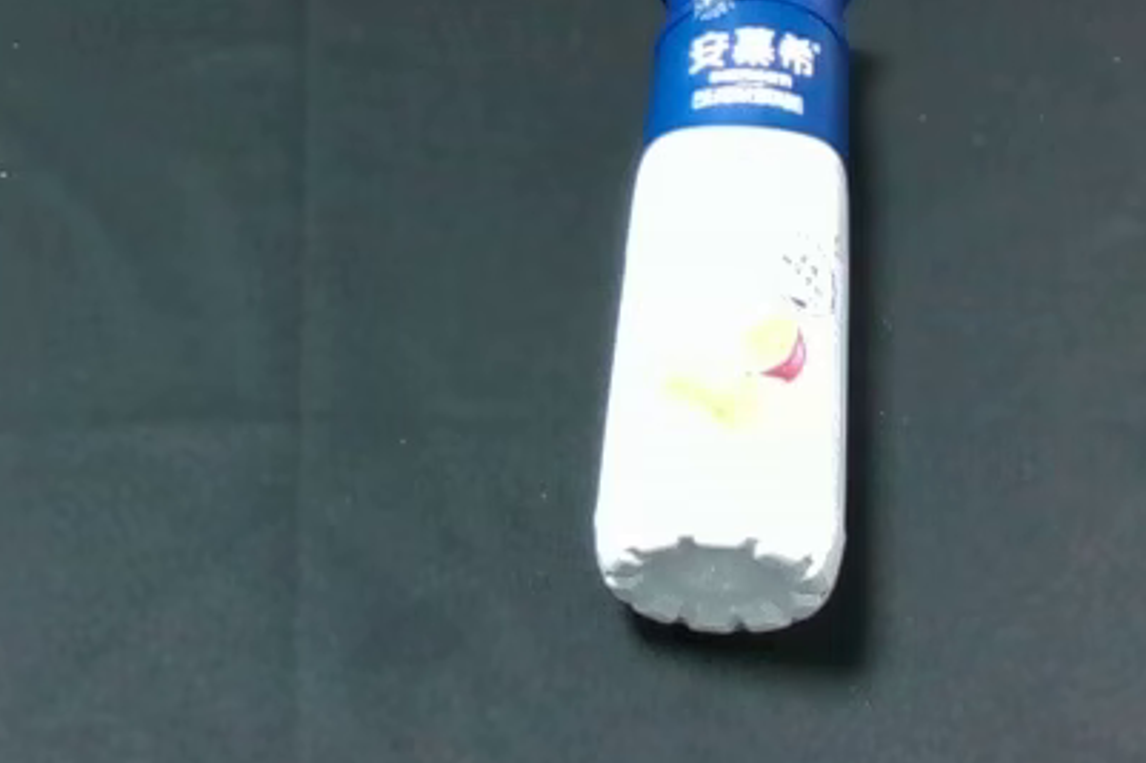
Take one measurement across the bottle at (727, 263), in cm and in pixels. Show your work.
True size ≈ 4.7 cm
Edges: (623, 261), (843, 266)
Apparent size = √((843 - 623)² + (266 - 261)²) = 220 px
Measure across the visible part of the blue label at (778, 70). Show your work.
True size ≈ 4.4 cm
Edges: (657, 62), (848, 76)
Apparent size = √((848 - 657)² + (76 - 62)²) = 192 px
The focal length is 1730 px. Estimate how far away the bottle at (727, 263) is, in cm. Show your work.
Depth = focal length × true size / apparent size = 1730 × 4.7 / 220 = 37.0 cm
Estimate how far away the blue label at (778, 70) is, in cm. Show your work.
Depth = focal length × true size / apparent size = 1730 × 4.4 / 192 = 39.6 cm
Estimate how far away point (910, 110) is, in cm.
44.2
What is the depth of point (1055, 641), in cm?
36.8
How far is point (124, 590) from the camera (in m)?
0.377
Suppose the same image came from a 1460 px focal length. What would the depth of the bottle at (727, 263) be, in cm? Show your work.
Depth = focal length × true size / apparent size = 1460 × 4.7 / 220 = 31.2 cm
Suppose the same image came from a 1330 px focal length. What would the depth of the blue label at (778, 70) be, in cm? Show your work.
Depth = focal length × true size / apparent size = 1330 × 4.4 / 192 = 30.5 cm
